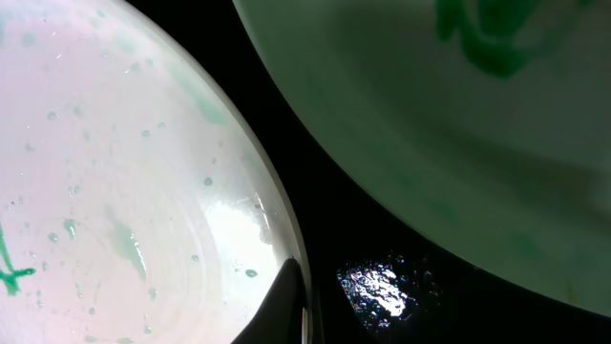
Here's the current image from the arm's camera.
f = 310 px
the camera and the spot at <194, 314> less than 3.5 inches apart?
No.
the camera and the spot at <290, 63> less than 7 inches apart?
Yes.
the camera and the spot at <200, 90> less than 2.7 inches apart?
No.
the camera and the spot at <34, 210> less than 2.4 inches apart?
No.
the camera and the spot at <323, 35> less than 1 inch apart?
No.
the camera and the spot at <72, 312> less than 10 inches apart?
Yes.
